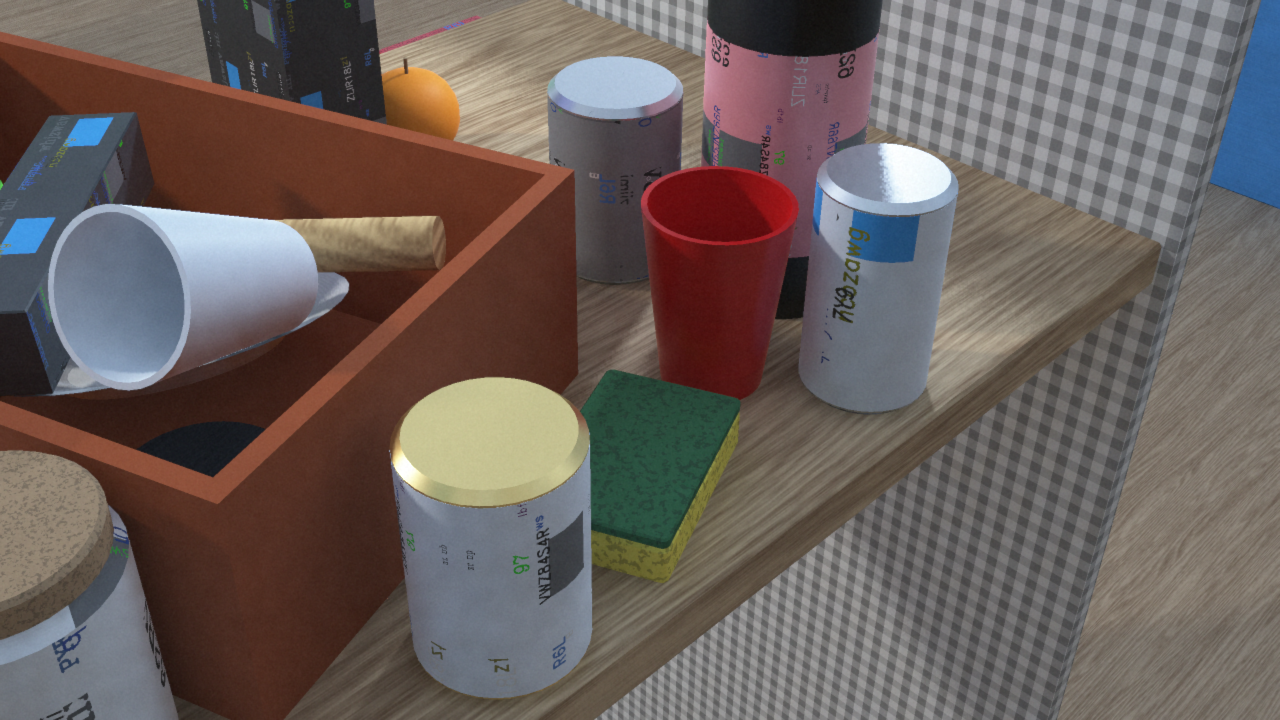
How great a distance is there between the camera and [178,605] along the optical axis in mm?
519

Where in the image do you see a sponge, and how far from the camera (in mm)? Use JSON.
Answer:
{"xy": [653, 468], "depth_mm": 631}

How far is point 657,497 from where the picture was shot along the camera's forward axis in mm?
615

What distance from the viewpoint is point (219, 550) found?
48.6 cm

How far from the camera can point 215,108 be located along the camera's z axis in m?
0.729

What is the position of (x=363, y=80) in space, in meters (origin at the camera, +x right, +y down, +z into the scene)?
(-0.161, -0.162, 0.817)

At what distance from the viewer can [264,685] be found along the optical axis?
52.9 centimetres

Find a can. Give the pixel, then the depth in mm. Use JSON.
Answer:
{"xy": [614, 155], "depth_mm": 749}

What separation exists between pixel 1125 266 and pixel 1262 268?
192.4cm

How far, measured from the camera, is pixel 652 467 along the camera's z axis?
632 mm

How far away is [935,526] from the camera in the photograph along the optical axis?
1090mm

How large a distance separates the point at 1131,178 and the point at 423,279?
0.427 meters

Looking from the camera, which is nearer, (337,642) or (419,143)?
(337,642)

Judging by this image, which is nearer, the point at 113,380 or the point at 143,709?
the point at 143,709

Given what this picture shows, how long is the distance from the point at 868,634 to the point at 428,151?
2.265ft

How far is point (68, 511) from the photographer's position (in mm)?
464

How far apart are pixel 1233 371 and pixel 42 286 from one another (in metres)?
2.096

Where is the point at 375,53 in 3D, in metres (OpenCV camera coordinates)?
(-0.153, -0.177, 0.814)

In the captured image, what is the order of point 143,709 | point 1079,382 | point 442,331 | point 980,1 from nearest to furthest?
point 143,709, point 442,331, point 980,1, point 1079,382
